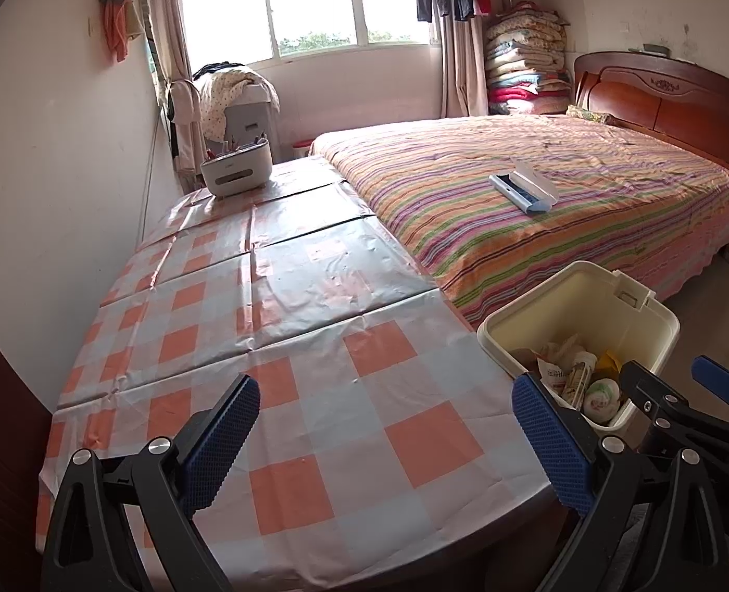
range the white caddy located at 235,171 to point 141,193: 61.5 cm
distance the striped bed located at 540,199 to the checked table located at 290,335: 43.3 cm
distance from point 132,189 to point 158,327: 94.6 cm
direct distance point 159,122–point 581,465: 187.8 cm
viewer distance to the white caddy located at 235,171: 78.5 cm
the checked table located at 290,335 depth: 33.6 cm
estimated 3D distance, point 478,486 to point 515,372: 10.4 cm
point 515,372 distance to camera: 24.3 cm
